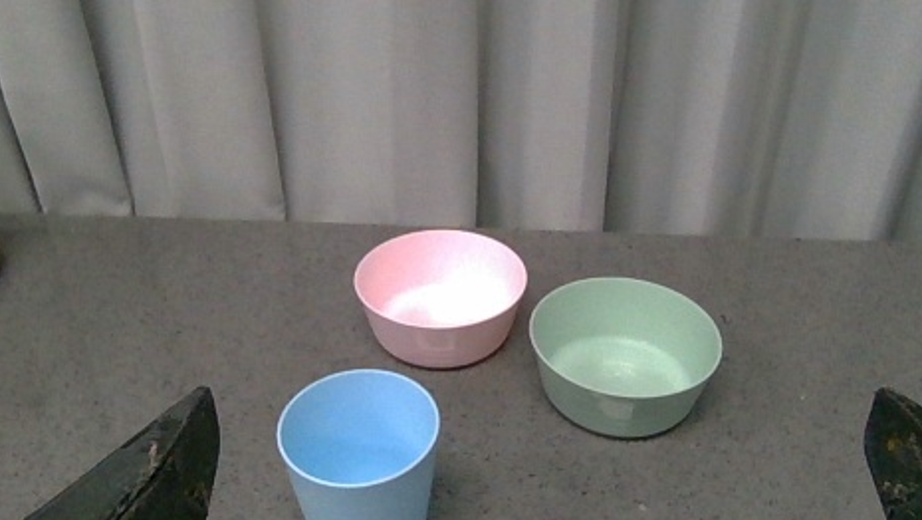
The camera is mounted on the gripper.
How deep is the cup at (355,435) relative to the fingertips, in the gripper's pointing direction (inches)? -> About 9.1 inches, forward only.
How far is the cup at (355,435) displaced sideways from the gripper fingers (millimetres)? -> Approximately 65 millimetres left.
